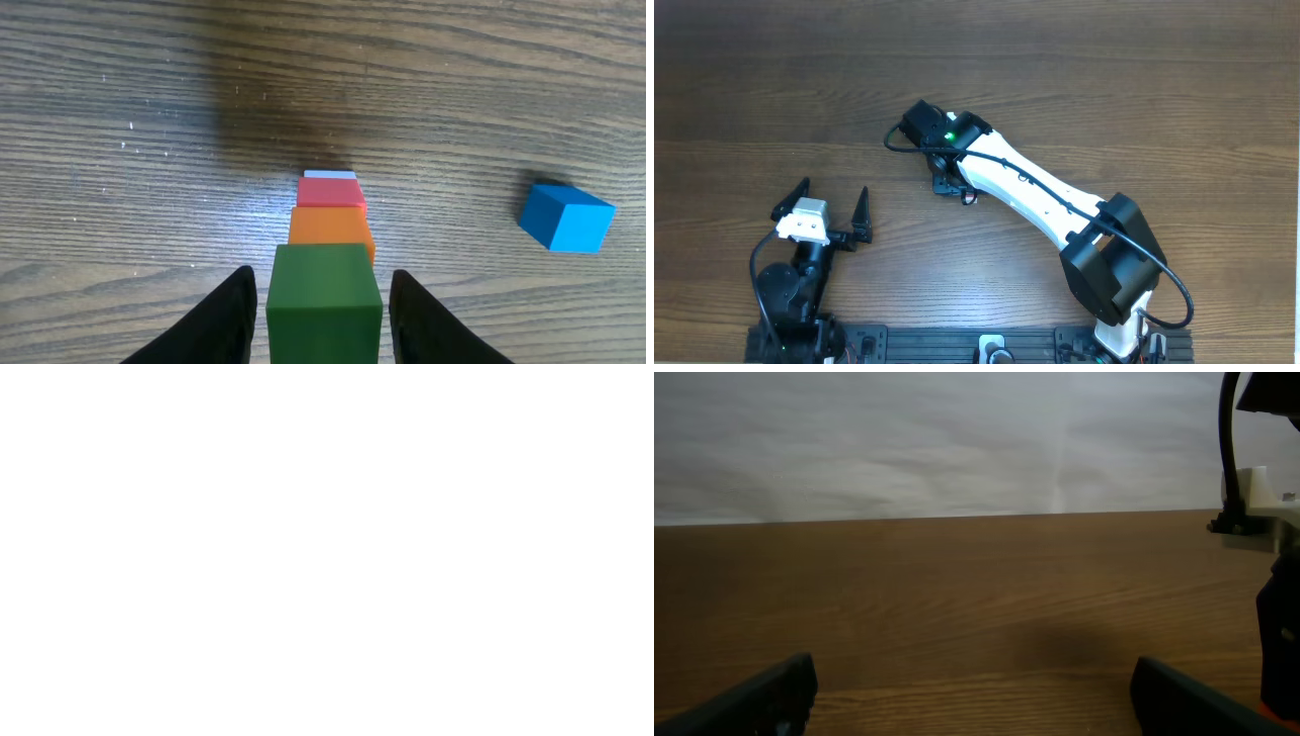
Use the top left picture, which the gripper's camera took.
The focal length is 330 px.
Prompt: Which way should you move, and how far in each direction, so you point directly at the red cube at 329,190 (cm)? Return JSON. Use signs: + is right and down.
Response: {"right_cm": 0.2, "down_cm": -0.9}

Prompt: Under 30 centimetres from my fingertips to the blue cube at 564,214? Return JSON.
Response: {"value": true}

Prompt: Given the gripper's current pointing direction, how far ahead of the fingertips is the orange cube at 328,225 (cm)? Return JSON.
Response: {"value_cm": 1.3}

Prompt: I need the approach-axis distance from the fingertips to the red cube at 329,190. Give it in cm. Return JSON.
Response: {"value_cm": 4.3}

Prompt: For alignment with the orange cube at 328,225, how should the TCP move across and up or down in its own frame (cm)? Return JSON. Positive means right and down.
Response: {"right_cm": 0.2, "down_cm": -1.3}

